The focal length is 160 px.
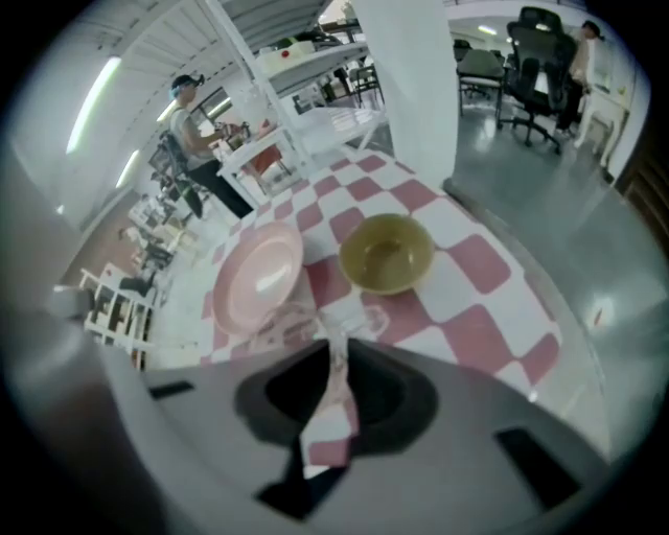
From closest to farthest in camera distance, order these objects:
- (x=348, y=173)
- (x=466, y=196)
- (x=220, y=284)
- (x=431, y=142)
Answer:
(x=220, y=284) < (x=348, y=173) < (x=431, y=142) < (x=466, y=196)

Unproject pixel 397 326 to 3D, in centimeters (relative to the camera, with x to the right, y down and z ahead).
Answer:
(7.2, 8.0, 18.0)

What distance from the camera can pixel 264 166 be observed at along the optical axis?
6.137ft

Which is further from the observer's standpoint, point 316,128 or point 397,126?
point 316,128

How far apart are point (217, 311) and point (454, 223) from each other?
469 millimetres

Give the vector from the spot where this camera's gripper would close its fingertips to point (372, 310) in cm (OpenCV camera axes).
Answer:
(5.1, 1.1, 9.5)

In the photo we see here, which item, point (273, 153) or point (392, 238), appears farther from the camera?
point (273, 153)

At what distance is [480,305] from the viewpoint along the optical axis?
5.95 inches

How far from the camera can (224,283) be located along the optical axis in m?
0.321

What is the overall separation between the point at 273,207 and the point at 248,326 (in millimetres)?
348

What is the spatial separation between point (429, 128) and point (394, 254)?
2.229ft

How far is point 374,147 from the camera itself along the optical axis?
4.145ft

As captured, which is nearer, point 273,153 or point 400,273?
point 400,273

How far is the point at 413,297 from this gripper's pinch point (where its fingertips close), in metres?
0.133

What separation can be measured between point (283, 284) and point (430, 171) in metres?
0.841

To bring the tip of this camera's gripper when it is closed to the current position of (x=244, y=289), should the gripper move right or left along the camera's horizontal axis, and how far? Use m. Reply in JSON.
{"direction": "left", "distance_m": 0.201}

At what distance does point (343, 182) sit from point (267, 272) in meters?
0.284

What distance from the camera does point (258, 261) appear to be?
334mm

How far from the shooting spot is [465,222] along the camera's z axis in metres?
0.207

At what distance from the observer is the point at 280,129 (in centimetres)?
85.6

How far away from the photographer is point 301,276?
0.898 ft

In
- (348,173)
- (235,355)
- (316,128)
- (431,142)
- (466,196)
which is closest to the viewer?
(235,355)

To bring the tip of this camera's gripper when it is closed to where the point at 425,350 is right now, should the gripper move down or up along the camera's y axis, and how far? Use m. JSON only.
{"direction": "down", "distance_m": 0.049}

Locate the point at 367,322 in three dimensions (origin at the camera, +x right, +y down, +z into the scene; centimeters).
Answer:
(3.7, 7.9, 19.7)

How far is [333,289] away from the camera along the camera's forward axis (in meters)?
0.238

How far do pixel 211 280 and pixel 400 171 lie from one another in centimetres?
58.2

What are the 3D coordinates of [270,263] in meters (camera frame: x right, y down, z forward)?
(-0.146, 0.003, 0.315)
